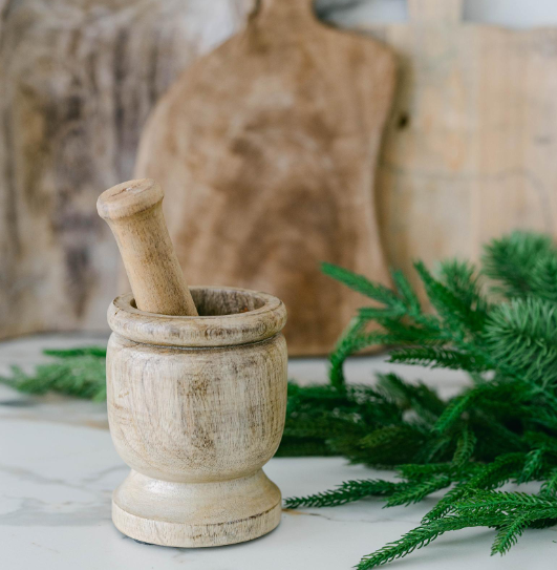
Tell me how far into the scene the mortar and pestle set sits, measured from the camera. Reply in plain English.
I'd say 58.9 cm.
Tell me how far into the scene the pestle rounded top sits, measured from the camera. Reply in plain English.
I'd say 59.2 cm.
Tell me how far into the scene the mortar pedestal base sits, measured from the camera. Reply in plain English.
I'd say 61.5 cm.
